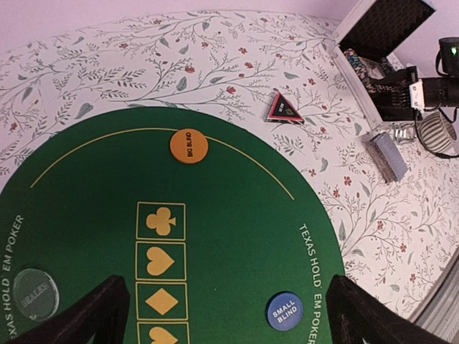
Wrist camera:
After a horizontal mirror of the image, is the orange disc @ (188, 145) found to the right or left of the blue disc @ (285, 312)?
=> right
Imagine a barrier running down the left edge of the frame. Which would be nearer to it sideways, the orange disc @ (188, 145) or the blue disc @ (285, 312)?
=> the orange disc
